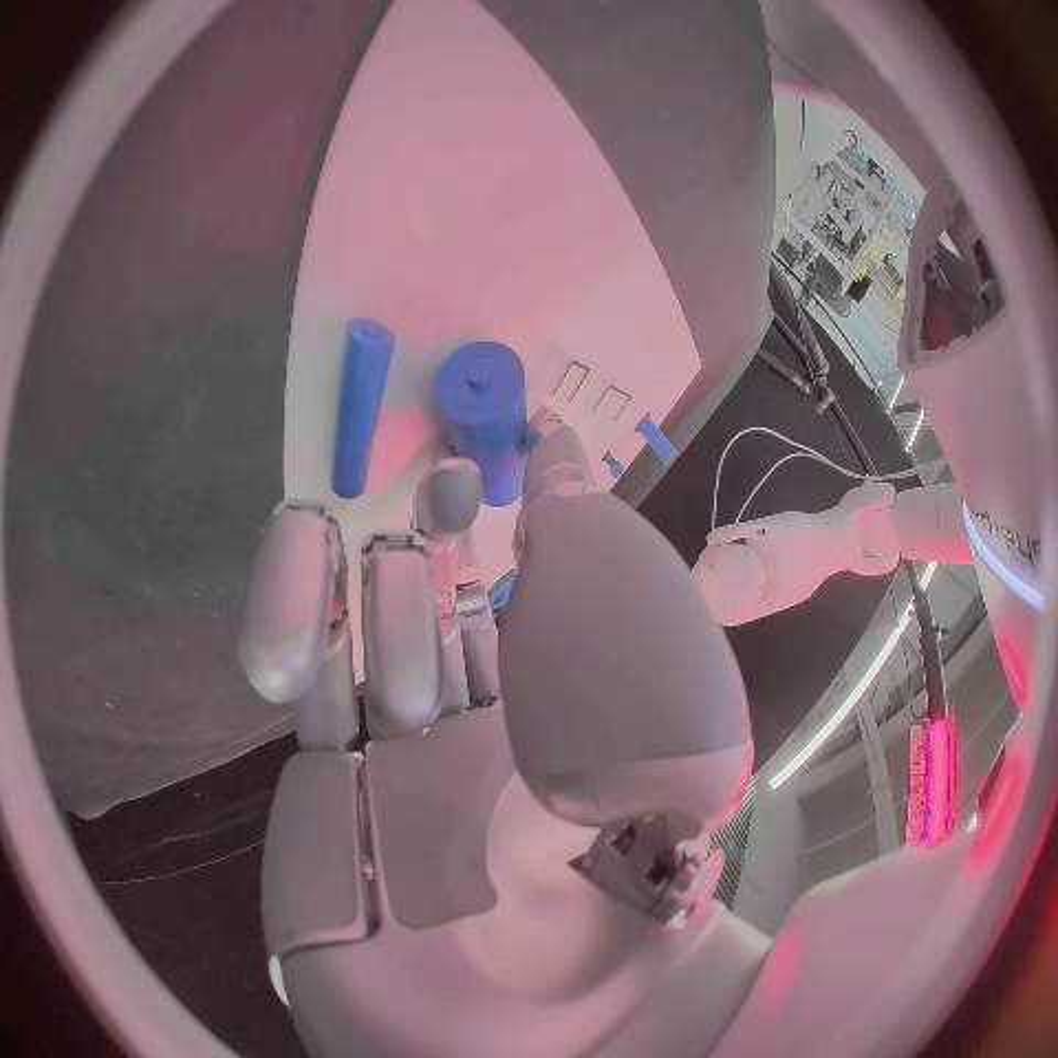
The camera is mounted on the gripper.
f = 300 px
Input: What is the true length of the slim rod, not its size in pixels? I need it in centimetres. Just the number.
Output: 4.9
